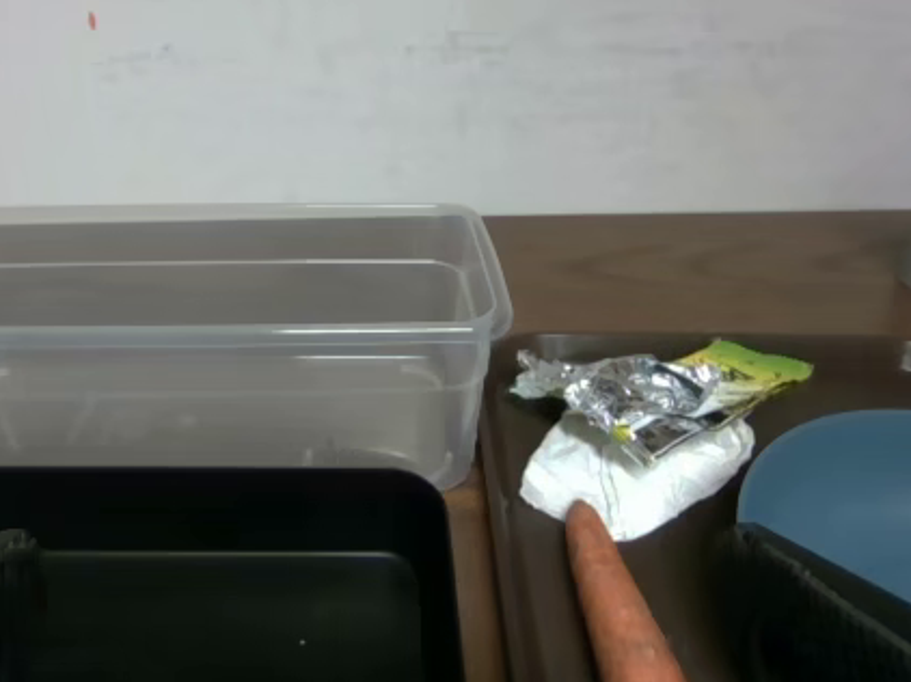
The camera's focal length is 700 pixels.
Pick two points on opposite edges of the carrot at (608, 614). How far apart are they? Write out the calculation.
Physical size ~ 2.4 cm
Edges: (587, 625), (643, 597)
Size in pixels = sqrt((643 - 587)**2 + (625 - 597)**2) = 63 px
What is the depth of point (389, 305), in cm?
40.4
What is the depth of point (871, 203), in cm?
63.3
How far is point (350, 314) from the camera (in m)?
0.41
